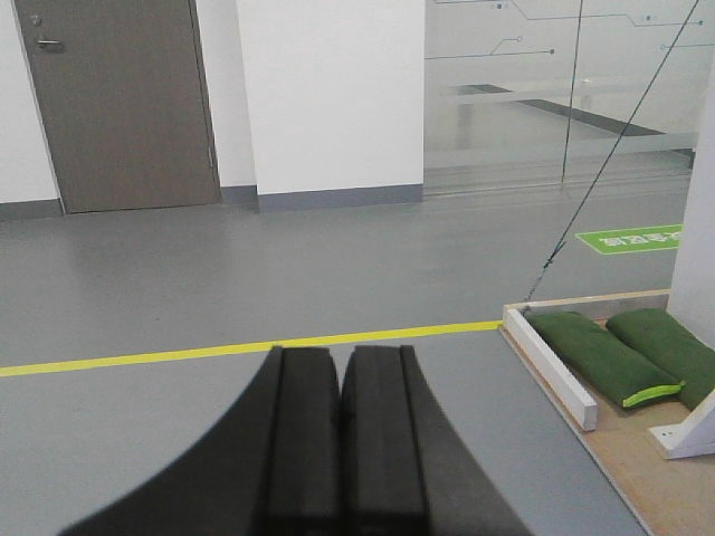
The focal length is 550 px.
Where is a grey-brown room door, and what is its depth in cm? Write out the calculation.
Position in the image: (117, 101)
Edge pixels: (40, 112), (205, 89)
Apparent size = √((205 − 40)² + (112 − 89)²) = 167 px
Actual size ≈ 89.5 cm
Depth = focal length × actual size / apparent size = 550 × 89.5 / 167 = 294.8 cm
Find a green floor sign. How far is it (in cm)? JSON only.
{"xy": [630, 239], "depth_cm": 252.7}
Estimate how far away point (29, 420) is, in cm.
153.5
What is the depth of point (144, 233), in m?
2.913
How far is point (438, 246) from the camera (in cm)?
254.9
